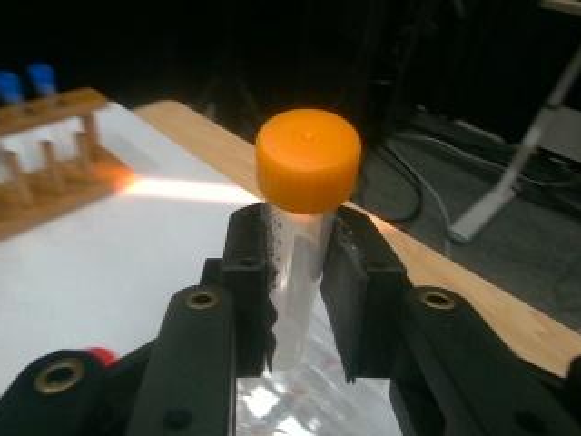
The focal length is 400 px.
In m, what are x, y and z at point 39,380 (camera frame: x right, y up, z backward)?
(-0.036, -0.023, -0.053)

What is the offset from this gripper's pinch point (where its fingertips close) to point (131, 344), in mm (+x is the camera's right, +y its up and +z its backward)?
(-113, -84, -160)

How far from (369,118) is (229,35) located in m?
0.651

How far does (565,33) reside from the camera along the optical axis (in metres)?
1.646

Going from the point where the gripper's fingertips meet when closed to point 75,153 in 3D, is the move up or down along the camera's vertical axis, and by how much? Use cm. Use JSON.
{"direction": "up", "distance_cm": 8.1}

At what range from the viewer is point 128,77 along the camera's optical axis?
1243mm

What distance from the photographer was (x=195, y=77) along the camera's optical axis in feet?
4.922

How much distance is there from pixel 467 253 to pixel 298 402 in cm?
123.6

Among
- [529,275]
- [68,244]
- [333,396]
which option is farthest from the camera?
[529,275]

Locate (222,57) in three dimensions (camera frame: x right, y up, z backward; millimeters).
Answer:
(-255, 597, -1445)

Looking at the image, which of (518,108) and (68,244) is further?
(518,108)

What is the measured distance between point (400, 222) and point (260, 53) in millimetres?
800

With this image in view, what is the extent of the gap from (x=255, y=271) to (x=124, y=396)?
0.101ft

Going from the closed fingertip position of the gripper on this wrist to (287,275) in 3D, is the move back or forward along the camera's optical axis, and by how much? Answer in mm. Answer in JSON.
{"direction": "back", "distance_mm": 25}

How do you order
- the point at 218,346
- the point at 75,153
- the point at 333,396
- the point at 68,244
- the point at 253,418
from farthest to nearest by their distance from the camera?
1. the point at 75,153
2. the point at 68,244
3. the point at 333,396
4. the point at 253,418
5. the point at 218,346

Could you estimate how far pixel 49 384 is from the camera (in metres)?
0.054

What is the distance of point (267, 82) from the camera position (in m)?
1.514

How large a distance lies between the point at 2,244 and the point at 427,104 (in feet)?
6.940

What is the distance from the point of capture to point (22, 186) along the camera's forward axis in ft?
1.069

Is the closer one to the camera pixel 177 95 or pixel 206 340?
pixel 206 340

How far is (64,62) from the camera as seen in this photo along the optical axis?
1.041 metres

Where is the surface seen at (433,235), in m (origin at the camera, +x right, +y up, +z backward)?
(0.487, -0.059, -1.405)

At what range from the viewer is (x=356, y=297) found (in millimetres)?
77

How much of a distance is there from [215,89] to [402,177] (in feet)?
2.732

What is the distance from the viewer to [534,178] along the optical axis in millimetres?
1715

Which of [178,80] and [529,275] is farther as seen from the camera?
[178,80]

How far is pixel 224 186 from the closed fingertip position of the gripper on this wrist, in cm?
32.5
